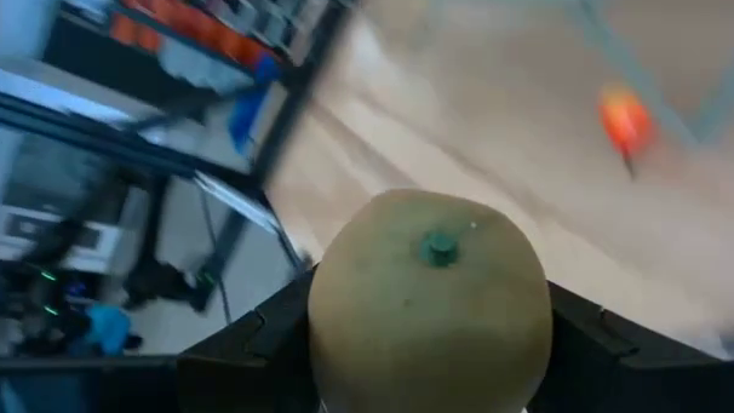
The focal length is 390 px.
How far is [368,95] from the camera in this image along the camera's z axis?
0.50 m

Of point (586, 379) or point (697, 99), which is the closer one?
point (586, 379)

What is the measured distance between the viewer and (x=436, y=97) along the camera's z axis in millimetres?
398

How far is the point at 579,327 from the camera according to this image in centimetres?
6.5

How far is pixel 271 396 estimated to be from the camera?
2.31 inches

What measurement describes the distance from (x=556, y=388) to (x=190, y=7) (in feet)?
8.51

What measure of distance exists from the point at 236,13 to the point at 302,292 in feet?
7.77

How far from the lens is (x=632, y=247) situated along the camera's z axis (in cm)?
22.8

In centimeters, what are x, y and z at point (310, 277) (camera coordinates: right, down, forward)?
(-1.3, 1.7, 9.0)

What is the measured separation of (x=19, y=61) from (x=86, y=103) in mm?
552

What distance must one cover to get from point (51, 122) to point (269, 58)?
2.01 meters

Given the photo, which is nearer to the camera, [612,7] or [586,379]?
[586,379]

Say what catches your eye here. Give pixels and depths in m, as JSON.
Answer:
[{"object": "olive-brown fruit", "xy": [428, 307], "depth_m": 0.067}]

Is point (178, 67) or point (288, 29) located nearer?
point (288, 29)

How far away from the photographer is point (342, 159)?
51.3cm

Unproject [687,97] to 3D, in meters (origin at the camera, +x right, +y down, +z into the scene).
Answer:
(0.188, -0.064, 0.225)

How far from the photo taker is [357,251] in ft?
0.25

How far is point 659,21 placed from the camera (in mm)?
248
